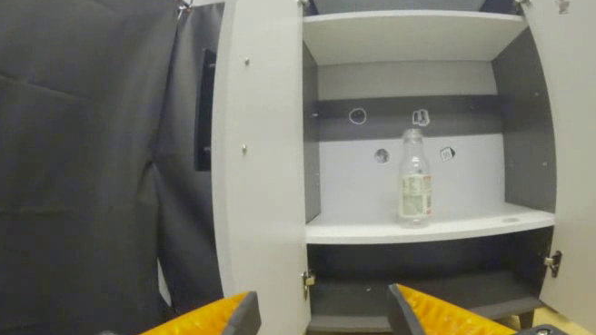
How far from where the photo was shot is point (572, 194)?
12.56 inches

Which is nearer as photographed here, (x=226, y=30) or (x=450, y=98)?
(x=226, y=30)

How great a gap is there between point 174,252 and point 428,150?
102.6 cm

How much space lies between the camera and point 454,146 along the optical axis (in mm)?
687

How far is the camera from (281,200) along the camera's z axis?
38.6 centimetres

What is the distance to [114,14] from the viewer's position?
81.6cm

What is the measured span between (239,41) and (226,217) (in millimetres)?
197

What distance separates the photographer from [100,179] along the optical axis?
0.82m

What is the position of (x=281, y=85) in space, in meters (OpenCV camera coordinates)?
(-0.025, -0.131, 0.396)

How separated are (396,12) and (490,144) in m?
0.47

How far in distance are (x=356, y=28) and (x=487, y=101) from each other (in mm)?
435

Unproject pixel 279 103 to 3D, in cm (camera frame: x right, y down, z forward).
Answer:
(-2.6, -9.9, 38.5)

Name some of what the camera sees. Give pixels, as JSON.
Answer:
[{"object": "clear bottle", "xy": [415, 177]}]

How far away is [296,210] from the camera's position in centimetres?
44.5

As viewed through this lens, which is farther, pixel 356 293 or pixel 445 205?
pixel 445 205

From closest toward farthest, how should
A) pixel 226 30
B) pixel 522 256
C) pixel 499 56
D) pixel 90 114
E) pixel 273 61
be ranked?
pixel 226 30 < pixel 273 61 < pixel 522 256 < pixel 499 56 < pixel 90 114

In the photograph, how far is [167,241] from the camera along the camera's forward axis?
1.07 metres

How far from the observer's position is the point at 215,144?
9.94 inches
